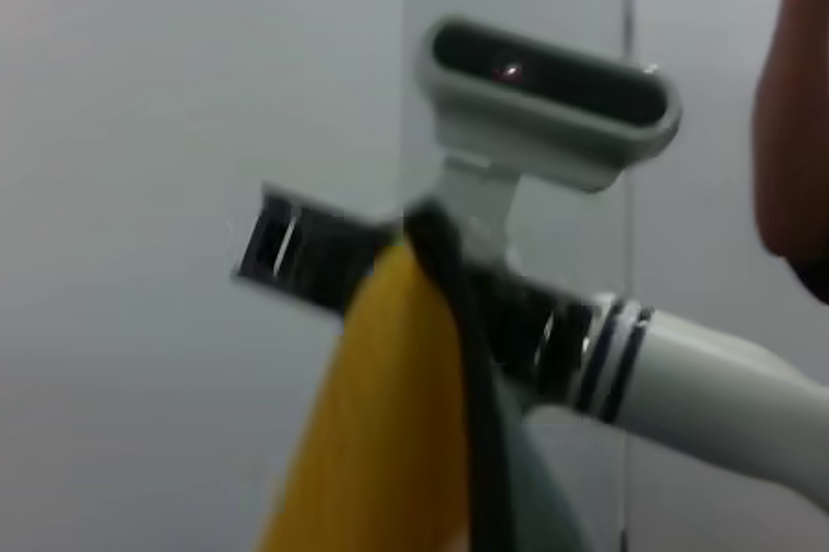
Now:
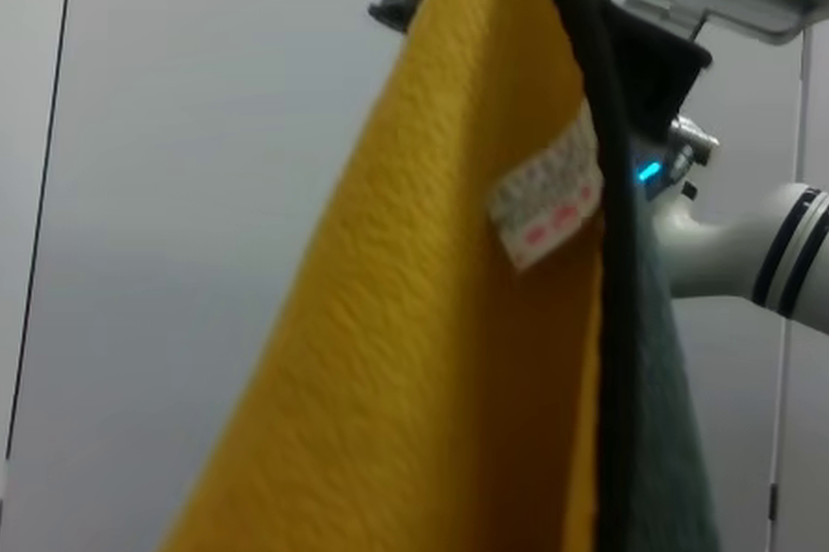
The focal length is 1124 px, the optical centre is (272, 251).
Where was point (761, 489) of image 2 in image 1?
[613, 536]
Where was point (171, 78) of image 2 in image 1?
[13, 174]
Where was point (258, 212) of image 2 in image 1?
[108, 305]
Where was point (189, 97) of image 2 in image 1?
[33, 192]
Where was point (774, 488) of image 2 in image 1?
[624, 534]
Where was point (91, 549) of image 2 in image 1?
out of view
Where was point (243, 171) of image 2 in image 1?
[91, 265]
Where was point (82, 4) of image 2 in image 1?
out of view
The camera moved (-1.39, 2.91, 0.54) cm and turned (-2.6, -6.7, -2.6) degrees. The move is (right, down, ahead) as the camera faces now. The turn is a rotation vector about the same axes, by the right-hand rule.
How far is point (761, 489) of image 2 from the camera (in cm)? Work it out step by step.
Match in image 1: (613, 536)
Lens distortion: small
With the camera's turn undone = (613, 536) rotated by (2.6, 6.7, 2.6) degrees = (745, 512)
Shift in y = 512 - 489 = 23 px
Pixels from centre = 512 - 251 = 261 px
Depth = (focal length × move down - pixels from centre × move ahead) / shift = (1124 × 2.91 - 261 × 0.54) / 23 = (3270.84 - 140.94) / 23 = 3129.9 / 23 = 136.1 cm
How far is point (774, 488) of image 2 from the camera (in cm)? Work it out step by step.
Match in image 1: (624, 534)
Lens distortion: small
With the camera's turn undone = (624, 534) rotated by (2.6, 6.7, 2.6) degrees = (757, 511)
Shift in y = 511 - 488 = 23 px
Pixels from centre = 511 - 251 = 260 px
Depth = (focal length × move down - pixels from centre × move ahead) / shift = (1124 × 2.91 - 260 × 0.54) / 23 = (3270.84 - 140.4) / 23 = 3130.44 / 23 = 136.1 cm
